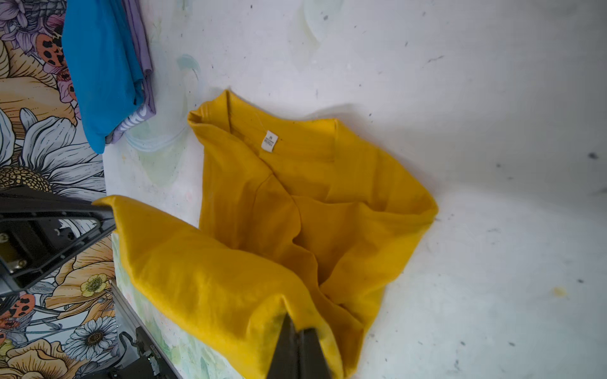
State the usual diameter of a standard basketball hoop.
About 46 cm (18 inches)
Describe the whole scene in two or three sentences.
A mustard-yellow garment with a small pale tag lies crumpled on a scuffed white surface, with part of it held up by dark gripper parts. Blue and purple folded fabric sits near the top left. A colourful floral pattern with large flowers and ladybirds runs along the left side.
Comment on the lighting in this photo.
Soft and fairly dim, with darker corners
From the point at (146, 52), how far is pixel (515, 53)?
about 40cm
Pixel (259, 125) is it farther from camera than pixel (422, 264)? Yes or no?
yes
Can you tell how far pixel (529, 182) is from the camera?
about 10cm
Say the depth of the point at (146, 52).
about 30cm
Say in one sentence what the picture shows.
Dark grippers are handling a yellow piece of clothing on a worn white surface beside a floral pattern.
